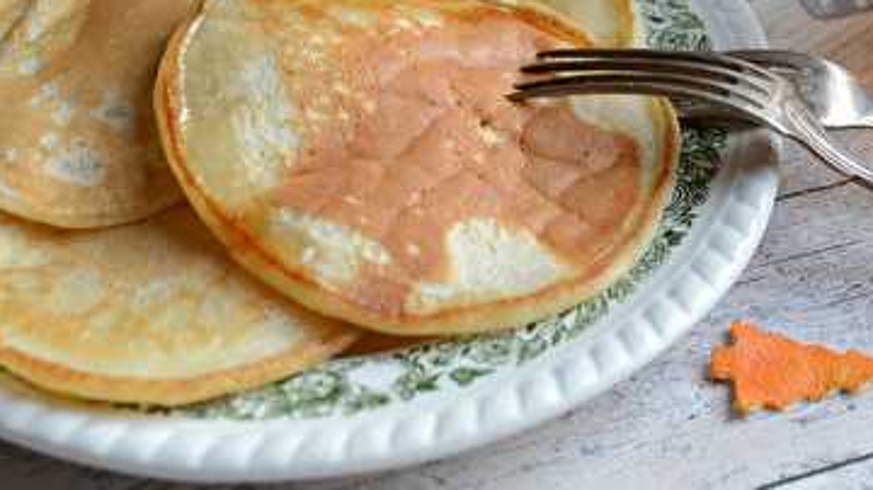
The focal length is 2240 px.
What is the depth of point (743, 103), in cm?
51.9
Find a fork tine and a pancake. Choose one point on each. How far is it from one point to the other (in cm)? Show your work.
Fork tine: at (663, 66), depth ~ 52.0 cm
Pancake: at (403, 151), depth ~ 49.8 cm
Difference in the image plane ~ 6.2 cm
Depth difference = 52.0 - 49.8 = 2.2 cm
Total distance = sqrt(difference in the image plane**2 + depth difference**2) = sqrt(6.2**2 + 2.2**2) = 6.6 cm
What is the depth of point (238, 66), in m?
0.50
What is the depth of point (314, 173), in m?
0.49
